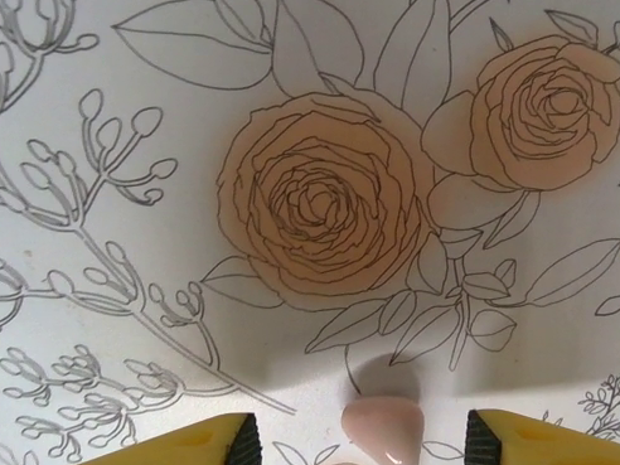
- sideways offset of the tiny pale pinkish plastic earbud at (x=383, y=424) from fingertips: right 0.4 centimeters
